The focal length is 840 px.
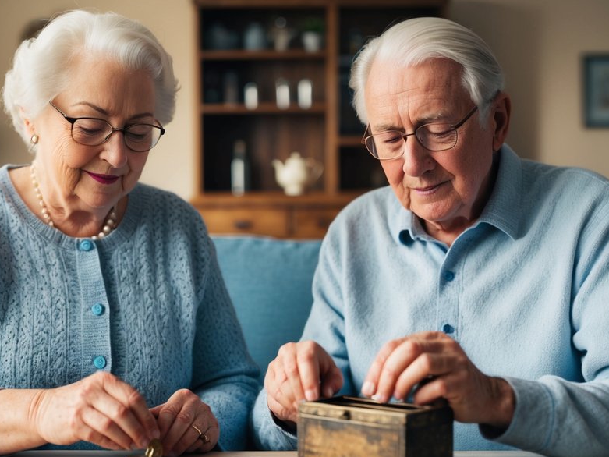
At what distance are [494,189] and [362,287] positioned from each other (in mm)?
295

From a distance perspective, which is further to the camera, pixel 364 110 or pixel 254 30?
pixel 254 30

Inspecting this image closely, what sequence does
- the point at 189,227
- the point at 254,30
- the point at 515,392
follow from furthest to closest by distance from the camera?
the point at 254,30, the point at 189,227, the point at 515,392

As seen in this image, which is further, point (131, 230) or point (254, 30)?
point (254, 30)

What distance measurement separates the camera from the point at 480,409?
105cm

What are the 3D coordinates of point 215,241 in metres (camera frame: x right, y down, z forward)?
(-0.24, 0.04, 2.30)

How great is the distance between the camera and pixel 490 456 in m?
1.16

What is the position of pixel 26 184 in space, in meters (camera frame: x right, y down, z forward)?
(-0.52, -0.08, 1.55)

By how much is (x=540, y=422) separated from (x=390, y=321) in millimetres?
475

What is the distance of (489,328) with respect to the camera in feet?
4.76

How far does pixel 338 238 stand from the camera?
64.0 inches

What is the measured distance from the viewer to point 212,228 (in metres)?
5.40

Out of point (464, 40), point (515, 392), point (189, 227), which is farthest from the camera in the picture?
point (189, 227)

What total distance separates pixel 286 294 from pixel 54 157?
2.76ft

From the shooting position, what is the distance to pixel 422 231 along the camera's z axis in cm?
155

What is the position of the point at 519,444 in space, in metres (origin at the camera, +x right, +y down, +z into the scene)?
(0.27, 0.27, 1.09)

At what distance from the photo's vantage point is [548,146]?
6077mm

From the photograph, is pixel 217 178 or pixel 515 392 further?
pixel 217 178

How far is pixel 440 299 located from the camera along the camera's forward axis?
1481 millimetres

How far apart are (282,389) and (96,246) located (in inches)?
19.4

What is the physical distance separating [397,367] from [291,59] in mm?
5035

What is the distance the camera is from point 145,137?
4.88ft

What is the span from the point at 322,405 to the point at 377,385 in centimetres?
7
